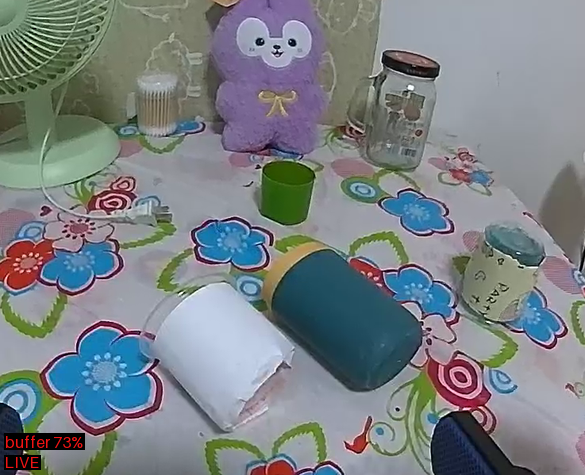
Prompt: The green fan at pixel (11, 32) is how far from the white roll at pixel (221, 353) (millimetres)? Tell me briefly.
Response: About 333mm apart.

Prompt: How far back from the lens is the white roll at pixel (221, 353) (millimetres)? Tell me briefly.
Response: Depth: 268mm.

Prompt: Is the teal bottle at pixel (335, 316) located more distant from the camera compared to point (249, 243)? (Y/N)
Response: N

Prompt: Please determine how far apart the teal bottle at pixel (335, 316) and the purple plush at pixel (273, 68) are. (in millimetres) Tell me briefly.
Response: roughly 350mm

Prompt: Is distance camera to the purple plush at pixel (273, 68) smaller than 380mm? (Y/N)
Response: N

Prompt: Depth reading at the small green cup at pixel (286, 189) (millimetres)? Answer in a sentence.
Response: The camera is 461mm from the small green cup at pixel (286, 189).

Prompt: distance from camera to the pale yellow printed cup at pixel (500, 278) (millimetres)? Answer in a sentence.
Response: It's roughly 380mm from the lens.

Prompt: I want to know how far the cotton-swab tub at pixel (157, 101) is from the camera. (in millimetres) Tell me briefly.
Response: Roughly 595mm.

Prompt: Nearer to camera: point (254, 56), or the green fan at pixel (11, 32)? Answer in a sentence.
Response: The nearer one is the green fan at pixel (11, 32).

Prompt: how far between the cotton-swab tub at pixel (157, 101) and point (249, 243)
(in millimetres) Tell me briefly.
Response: Somewhere around 266mm.

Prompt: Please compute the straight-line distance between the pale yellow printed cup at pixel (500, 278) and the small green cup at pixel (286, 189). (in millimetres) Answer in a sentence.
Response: It comes to 213mm.

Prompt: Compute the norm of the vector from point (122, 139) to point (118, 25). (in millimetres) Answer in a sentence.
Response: I get 155mm.

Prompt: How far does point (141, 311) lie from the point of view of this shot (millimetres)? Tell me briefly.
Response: Close to 364mm.

